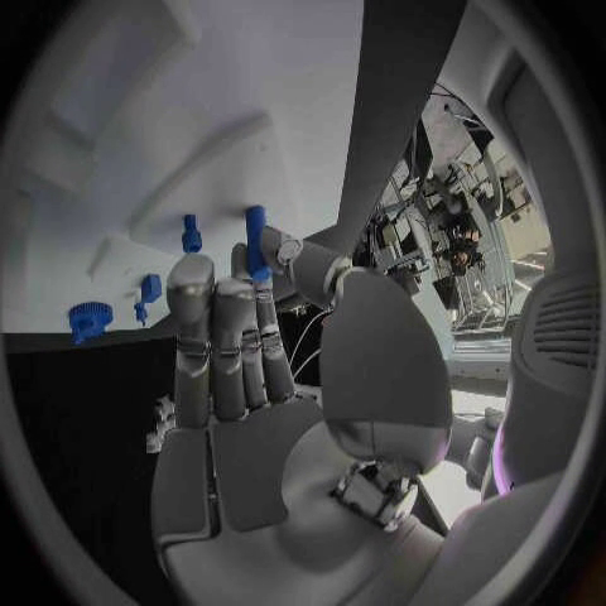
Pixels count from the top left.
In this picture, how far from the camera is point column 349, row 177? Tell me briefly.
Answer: Along the camera's viewing axis, point column 349, row 177 is 14.8 centimetres out.
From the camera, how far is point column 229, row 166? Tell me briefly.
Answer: Point column 229, row 166 appears at a camera distance of 8.2 centimetres.
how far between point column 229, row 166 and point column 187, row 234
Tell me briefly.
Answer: Measured in 3D, the distance from point column 229, row 166 to point column 187, row 234 is 4.4 centimetres.
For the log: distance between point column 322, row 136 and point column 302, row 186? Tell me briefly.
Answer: Point column 302, row 186 lies at a distance from point column 322, row 136 of about 4.3 centimetres.
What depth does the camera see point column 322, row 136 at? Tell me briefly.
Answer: The camera is separated from point column 322, row 136 by 9.2 centimetres.
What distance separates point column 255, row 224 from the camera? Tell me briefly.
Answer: The range from the camera to point column 255, row 224 is 11.8 centimetres.
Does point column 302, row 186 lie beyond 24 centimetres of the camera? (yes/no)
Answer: no
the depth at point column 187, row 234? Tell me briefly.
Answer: From the viewpoint of this photo, point column 187, row 234 is 9.3 centimetres away.
